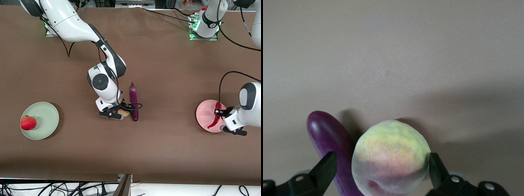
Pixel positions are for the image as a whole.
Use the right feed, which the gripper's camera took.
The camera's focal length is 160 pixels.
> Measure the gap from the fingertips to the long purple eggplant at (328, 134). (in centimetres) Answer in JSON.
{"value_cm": 6.2}
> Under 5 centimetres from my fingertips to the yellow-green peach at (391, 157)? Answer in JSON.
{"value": true}
